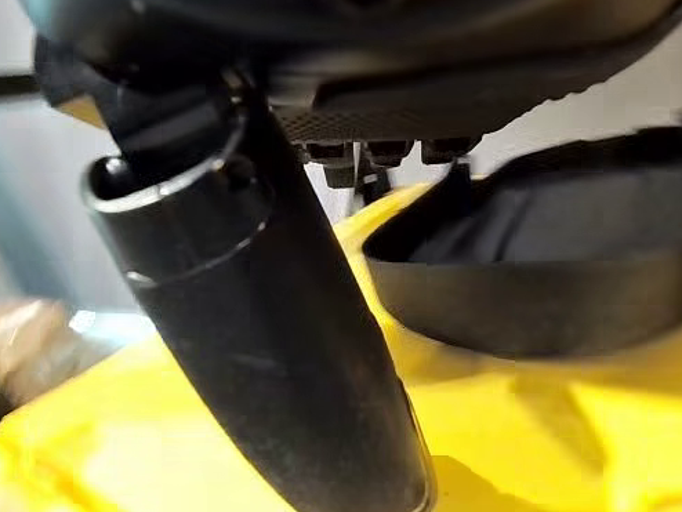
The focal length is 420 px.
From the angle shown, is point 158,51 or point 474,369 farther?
point 474,369

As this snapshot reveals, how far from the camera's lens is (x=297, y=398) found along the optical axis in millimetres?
61

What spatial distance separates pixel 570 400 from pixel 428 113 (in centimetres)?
11.7

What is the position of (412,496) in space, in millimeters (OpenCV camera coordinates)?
(13, 46, 81)

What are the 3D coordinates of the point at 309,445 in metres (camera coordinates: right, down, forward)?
(-0.005, 0.029, 0.065)

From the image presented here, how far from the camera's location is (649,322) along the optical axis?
0.144 metres

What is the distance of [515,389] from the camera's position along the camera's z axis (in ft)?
0.485

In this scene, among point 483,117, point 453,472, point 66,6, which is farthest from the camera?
point 453,472

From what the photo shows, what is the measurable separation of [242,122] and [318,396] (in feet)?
0.130

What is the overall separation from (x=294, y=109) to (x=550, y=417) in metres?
0.126

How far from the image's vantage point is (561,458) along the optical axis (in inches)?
4.79

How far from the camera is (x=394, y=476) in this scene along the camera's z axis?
0.249 feet

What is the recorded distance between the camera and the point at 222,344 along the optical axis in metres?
0.056

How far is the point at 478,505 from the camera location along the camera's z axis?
0.383 ft

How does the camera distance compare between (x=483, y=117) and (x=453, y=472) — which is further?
(x=453, y=472)

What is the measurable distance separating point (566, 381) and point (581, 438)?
2.3 centimetres

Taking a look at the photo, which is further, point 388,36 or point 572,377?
point 572,377

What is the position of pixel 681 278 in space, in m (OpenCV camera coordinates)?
(0.113, 0.007, 0.141)

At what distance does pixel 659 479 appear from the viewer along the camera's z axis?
4.32 inches

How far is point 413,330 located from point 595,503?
0.093 metres

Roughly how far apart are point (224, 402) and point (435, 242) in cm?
21.8

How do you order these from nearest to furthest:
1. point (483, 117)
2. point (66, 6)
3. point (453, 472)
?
point (66, 6) → point (483, 117) → point (453, 472)

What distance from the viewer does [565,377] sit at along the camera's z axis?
14.6 centimetres
